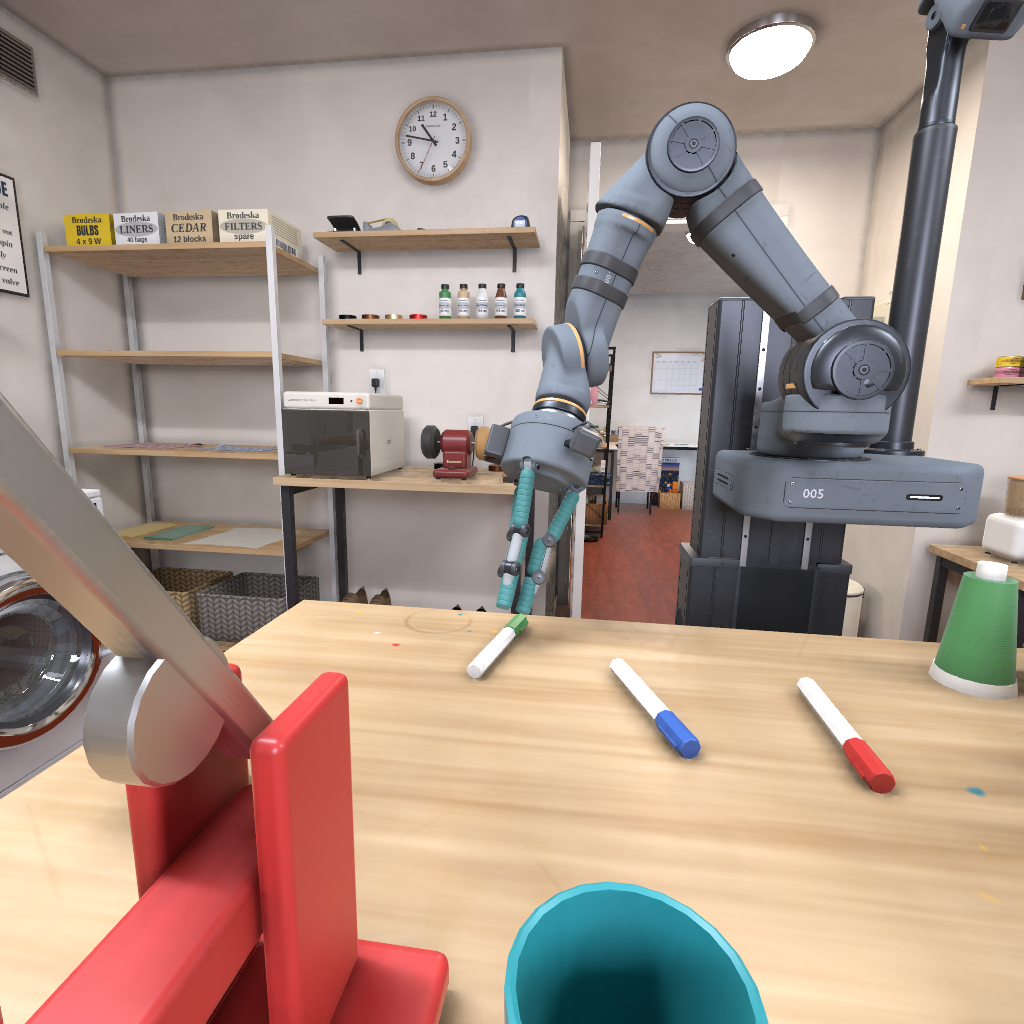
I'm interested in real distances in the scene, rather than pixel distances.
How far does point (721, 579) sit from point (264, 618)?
74.88 inches

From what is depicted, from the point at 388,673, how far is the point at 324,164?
2.427m

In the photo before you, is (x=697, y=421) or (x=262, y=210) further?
(x=697, y=421)

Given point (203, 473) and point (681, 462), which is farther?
point (681, 462)

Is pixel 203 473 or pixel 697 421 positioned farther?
pixel 697 421

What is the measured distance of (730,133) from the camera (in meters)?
0.570

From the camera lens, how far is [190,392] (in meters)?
2.530

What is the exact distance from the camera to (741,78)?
2.258 m

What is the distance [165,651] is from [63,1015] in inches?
3.50

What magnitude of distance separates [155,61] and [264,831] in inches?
121.50

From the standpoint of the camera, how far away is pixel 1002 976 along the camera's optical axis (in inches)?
10.08

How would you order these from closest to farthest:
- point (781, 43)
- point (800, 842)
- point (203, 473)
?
point (800, 842) → point (781, 43) → point (203, 473)

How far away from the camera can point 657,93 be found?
2376 mm

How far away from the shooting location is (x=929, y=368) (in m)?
2.160

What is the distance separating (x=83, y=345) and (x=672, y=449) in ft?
17.499

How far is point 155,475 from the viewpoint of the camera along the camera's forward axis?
262.9cm

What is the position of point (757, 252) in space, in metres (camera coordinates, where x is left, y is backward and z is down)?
(-0.260, -0.593, -0.275)

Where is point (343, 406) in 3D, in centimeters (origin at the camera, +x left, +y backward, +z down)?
(58.2, -193.4, -36.5)

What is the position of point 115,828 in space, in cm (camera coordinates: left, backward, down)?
(23.7, -33.5, 19.0)

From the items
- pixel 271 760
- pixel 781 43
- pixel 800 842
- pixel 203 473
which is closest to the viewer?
pixel 271 760

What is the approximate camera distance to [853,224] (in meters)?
2.704

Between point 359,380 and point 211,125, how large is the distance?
1.186m

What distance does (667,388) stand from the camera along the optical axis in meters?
6.559
